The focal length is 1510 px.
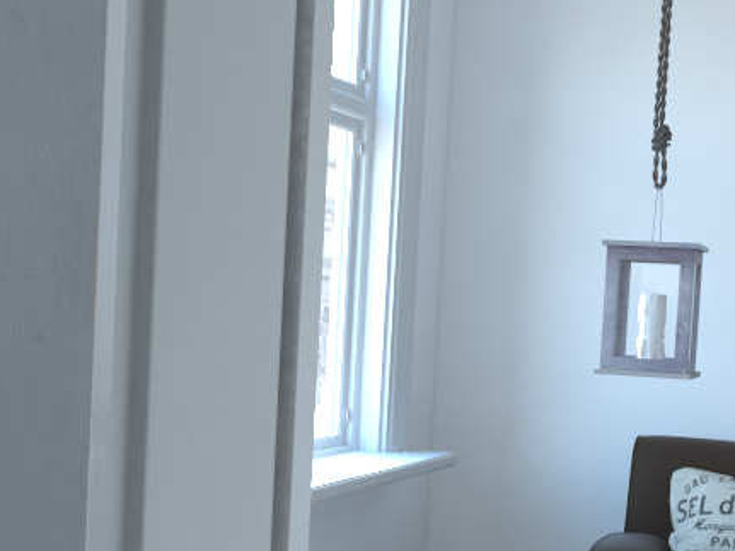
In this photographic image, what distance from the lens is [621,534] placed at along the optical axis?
176 inches

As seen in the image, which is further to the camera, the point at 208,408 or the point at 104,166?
the point at 208,408

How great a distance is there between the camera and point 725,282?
4839mm

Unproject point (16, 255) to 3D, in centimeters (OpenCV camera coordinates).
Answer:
(-23, -1, 100)

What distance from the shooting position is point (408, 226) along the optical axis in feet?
15.4

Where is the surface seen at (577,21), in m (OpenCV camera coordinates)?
(0.69, -0.83, 5.05)

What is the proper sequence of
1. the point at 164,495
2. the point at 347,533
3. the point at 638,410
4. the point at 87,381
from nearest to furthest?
the point at 87,381, the point at 164,495, the point at 347,533, the point at 638,410

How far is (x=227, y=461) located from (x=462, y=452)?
4.02m

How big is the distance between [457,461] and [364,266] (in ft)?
2.99

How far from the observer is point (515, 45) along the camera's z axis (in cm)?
512

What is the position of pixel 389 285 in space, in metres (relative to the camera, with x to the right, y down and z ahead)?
(0.07, 0.03, 4.61)

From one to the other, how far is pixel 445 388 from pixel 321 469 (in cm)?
120

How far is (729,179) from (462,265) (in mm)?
927

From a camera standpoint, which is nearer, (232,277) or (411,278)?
(232,277)

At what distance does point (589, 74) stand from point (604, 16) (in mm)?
191

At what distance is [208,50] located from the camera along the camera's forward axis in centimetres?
112

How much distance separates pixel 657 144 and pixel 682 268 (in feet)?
1.06

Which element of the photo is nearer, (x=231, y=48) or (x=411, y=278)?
(x=231, y=48)

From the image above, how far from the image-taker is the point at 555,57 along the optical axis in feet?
16.6

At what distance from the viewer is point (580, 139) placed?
503 centimetres

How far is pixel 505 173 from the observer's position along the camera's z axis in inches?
202

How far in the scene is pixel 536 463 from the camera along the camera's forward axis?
199 inches

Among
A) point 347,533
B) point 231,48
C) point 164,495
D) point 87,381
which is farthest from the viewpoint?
point 347,533
